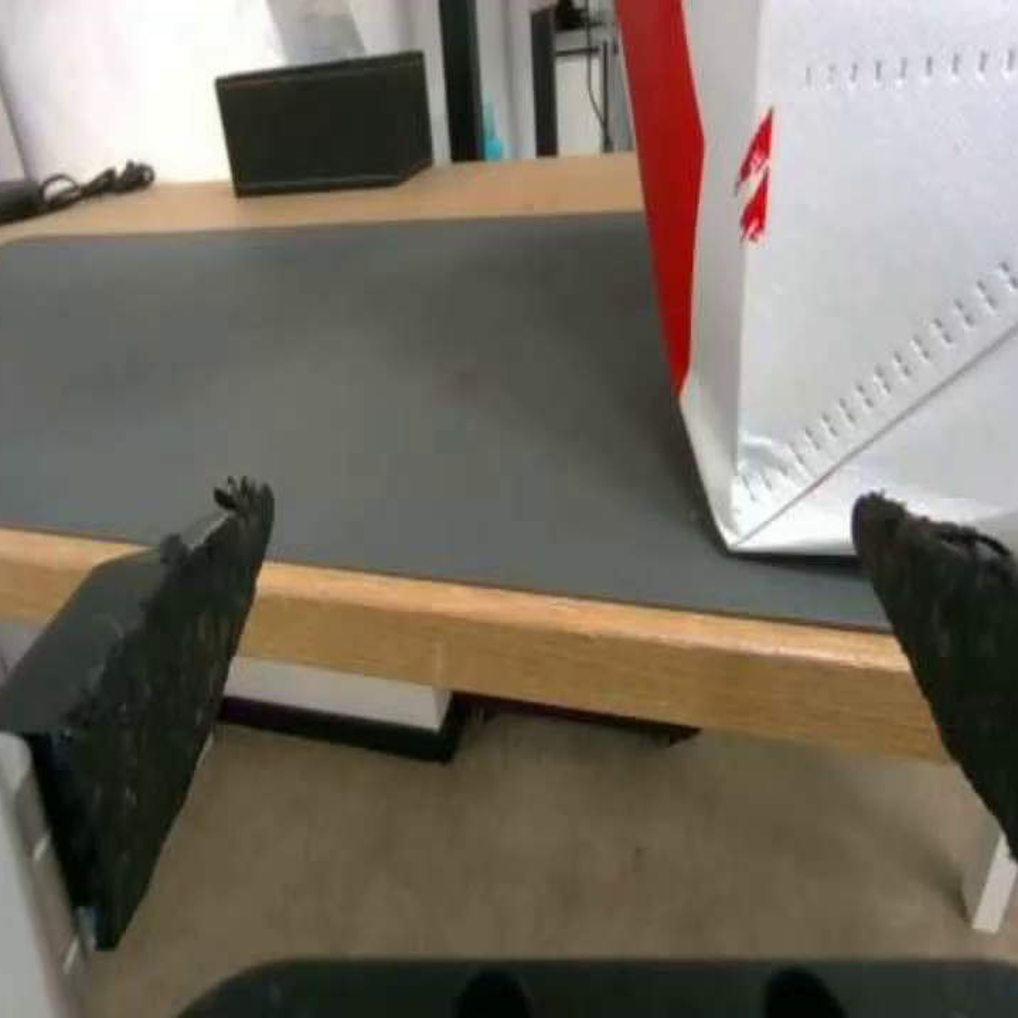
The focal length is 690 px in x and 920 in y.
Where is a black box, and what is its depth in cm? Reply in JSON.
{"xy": [324, 119], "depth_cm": 73.3}
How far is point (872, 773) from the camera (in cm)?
110.7
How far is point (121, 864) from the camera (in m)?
0.078
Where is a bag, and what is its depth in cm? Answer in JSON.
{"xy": [939, 271], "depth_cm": 18.0}
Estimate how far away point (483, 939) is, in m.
0.969
